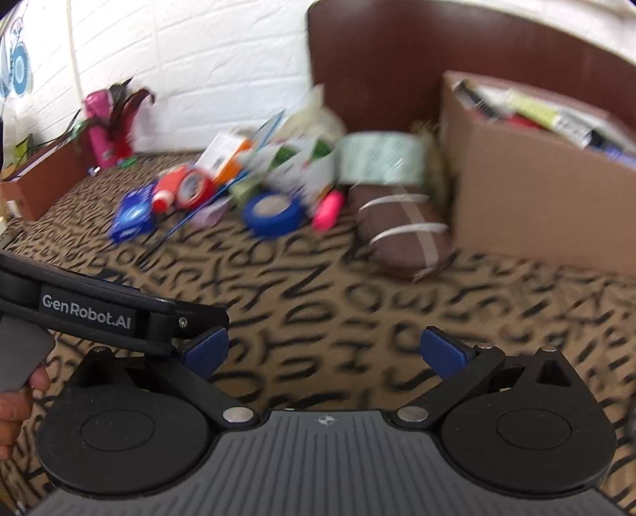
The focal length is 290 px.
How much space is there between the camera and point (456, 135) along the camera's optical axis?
9.79 inches

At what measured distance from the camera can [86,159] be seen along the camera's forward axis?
1.663 feet

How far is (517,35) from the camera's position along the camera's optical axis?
0.277 m

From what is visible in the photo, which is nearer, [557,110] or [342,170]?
[342,170]

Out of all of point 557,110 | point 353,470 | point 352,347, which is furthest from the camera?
point 557,110

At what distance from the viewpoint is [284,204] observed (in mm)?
291

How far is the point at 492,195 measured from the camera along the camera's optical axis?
201 mm

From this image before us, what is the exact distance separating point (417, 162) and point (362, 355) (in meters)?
0.183

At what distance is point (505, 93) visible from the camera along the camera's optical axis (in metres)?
0.337

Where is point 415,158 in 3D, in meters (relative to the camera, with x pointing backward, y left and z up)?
(-0.260, -0.084, 0.092)

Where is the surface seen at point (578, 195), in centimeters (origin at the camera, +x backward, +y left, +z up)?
(-16.9, -20.0, 4.9)

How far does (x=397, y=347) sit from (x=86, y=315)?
16.9cm

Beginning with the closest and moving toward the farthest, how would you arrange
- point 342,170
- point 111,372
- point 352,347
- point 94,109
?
point 111,372 < point 352,347 < point 342,170 < point 94,109

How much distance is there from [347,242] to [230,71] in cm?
42.0

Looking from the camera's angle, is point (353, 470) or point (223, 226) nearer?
point (353, 470)

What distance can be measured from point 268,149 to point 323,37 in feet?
0.840

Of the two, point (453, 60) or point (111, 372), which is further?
point (453, 60)

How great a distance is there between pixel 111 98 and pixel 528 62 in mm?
840

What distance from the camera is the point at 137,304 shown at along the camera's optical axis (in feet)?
0.285

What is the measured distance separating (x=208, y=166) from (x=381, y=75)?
291 millimetres

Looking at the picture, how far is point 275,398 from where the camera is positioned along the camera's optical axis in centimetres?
15.9

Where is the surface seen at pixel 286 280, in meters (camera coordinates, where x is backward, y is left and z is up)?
(-0.237, 0.031, -0.018)

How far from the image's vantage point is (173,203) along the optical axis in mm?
318
